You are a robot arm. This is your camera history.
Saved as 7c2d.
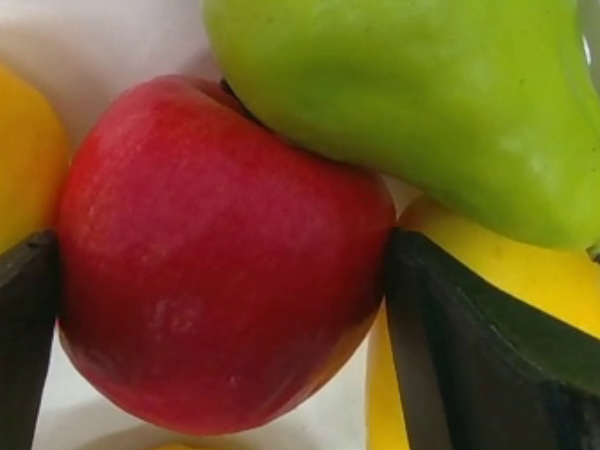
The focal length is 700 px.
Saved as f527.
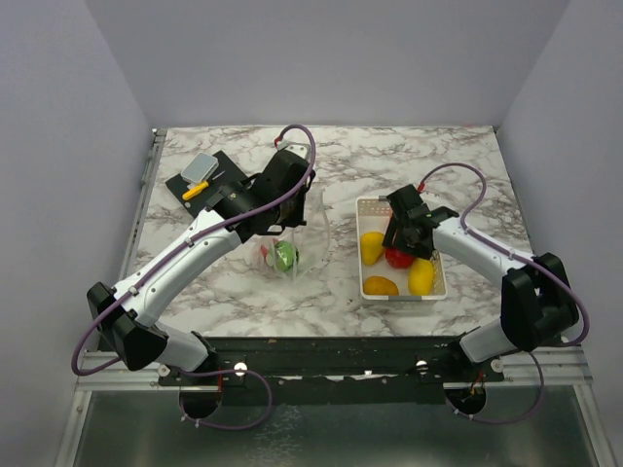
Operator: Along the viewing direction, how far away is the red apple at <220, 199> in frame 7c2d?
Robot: 122 mm, roughly.
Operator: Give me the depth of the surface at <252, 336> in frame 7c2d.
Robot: Looks like 125 mm.
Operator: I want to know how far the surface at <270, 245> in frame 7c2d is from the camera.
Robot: That's 123 mm.
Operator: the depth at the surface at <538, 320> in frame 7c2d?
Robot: Looks like 96 mm.
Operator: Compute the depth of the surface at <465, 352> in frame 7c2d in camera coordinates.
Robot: Close to 101 mm.
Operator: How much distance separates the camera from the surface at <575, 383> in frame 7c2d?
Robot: 73 mm or so.
